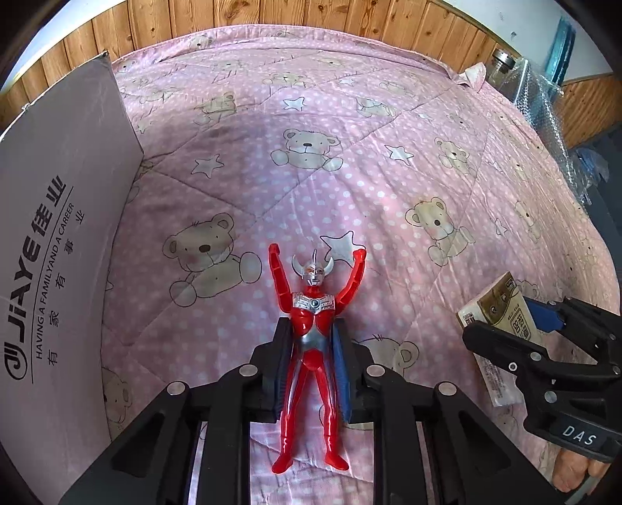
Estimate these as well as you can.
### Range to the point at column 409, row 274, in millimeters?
152 millimeters.

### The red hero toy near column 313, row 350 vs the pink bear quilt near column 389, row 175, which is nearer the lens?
The red hero toy.

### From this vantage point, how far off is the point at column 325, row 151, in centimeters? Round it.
19 centimeters.

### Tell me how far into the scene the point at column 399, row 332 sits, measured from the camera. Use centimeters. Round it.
13 centimeters.

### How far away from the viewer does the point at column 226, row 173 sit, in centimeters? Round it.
17 centimeters.

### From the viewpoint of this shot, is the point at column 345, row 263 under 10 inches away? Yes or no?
Yes.

